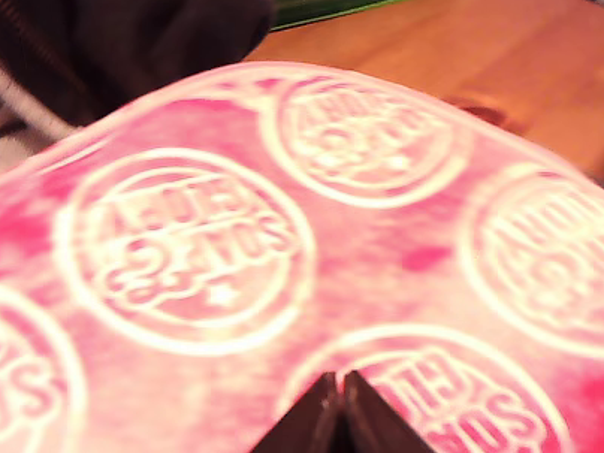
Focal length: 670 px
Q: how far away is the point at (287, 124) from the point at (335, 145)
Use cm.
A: 1.4 centimetres
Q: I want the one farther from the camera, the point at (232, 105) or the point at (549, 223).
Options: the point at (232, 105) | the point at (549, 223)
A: the point at (232, 105)
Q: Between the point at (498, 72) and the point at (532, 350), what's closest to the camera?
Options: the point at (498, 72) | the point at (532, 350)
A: the point at (532, 350)
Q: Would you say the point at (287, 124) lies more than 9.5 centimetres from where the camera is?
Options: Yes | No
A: Yes
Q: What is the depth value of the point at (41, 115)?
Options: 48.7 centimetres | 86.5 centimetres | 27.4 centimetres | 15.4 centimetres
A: 27.4 centimetres
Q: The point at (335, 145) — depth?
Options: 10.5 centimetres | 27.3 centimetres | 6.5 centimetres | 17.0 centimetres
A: 17.0 centimetres
